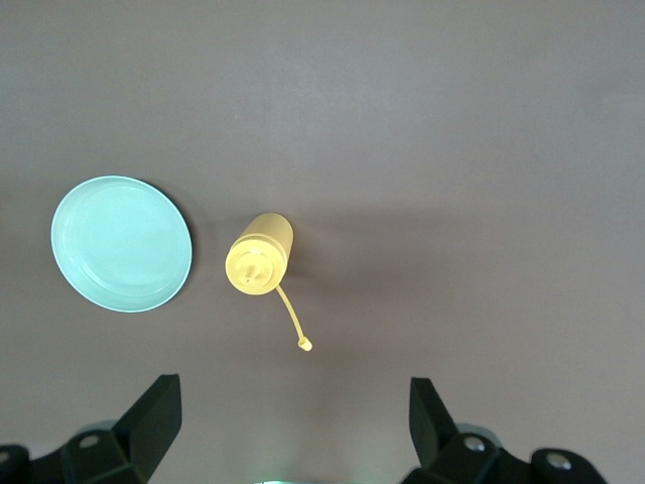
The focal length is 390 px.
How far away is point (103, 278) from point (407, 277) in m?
0.453

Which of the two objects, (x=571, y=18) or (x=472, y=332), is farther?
(x=472, y=332)

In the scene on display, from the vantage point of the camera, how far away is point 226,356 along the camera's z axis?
0.616 metres

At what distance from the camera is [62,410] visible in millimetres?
643

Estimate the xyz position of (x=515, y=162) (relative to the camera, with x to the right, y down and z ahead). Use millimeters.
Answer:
(265, -112, 539)

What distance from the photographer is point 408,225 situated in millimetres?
561

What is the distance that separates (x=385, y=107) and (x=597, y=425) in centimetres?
62.1

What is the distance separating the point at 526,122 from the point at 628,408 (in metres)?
0.500

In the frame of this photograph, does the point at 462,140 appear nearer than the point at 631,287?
Yes

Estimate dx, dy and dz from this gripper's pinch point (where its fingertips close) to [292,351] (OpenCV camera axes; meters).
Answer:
(-0.040, 0.110, 0.449)

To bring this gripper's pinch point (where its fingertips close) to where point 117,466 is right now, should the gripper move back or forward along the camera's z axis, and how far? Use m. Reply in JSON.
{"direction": "back", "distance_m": 0.068}

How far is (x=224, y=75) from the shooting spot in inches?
20.33

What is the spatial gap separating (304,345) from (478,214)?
0.331 meters

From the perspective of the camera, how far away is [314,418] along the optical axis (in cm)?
64.2

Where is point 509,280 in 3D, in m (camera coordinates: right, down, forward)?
(0.276, 0.056, 0.581)

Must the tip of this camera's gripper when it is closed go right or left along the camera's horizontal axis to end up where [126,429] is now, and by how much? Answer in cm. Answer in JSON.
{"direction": "left", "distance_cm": 4.8}

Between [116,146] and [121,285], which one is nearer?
[116,146]

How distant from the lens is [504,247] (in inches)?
22.38

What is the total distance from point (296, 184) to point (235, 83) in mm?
156

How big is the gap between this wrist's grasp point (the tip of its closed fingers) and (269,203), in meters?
0.415

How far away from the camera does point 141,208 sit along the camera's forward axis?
21.68 inches

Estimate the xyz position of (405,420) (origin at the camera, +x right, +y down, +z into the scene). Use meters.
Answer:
(0.133, 0.293, 0.641)

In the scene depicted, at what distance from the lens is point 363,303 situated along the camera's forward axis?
0.591 m

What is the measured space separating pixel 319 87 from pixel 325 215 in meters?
0.173

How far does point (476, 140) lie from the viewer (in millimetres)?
533
